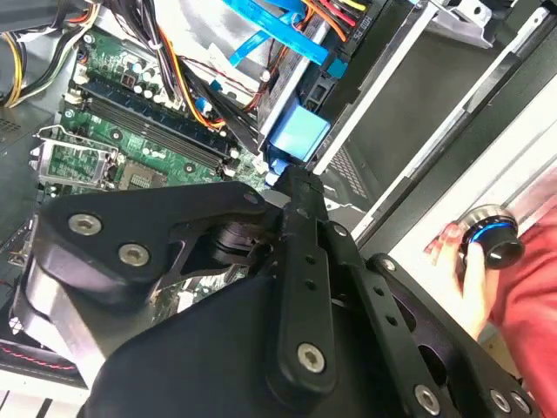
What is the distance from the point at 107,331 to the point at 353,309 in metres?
0.059

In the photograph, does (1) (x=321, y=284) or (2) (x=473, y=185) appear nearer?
(1) (x=321, y=284)

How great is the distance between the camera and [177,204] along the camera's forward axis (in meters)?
0.091

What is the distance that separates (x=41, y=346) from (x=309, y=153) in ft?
0.909

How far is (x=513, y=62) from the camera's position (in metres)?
0.162

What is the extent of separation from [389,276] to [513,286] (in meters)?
0.677

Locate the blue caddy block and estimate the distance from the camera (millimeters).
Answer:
(296, 134), 191 millimeters

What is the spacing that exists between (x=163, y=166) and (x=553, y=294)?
0.677 meters

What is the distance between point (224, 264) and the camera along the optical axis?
0.110 metres

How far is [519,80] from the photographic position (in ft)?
0.535

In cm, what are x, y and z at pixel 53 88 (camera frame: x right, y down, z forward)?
(-20.4, -10.9, 31.3)

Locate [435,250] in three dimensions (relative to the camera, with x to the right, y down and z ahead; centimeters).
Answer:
(20.2, 5.5, 43.8)

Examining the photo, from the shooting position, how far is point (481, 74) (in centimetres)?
17.4

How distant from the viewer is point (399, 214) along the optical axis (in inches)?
7.98

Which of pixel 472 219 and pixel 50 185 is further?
pixel 472 219

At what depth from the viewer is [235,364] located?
6.2 cm

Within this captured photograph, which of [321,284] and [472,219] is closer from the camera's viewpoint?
[321,284]

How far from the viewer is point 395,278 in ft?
0.365

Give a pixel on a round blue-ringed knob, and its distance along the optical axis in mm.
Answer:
[489,231], 399 mm
